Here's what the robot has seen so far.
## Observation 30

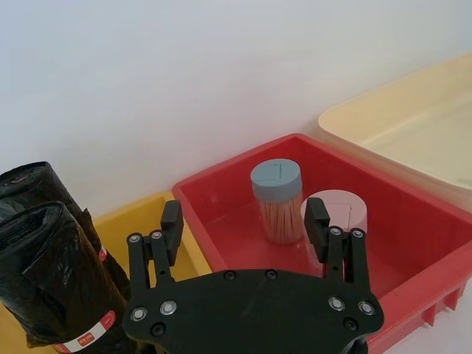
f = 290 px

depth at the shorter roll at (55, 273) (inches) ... 5.8
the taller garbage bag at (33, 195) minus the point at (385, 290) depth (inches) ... -1.7
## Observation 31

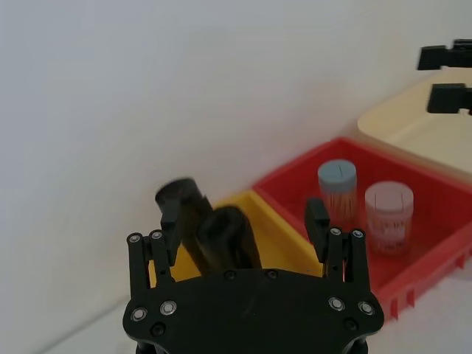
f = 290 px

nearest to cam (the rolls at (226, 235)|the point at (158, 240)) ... point at (158, 240)
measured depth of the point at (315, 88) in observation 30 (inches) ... 15.7
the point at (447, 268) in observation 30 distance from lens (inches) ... 7.3
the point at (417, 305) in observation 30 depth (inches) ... 6.6
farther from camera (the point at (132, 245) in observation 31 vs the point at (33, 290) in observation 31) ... point at (33, 290) in observation 31
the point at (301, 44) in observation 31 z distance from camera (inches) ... 16.2
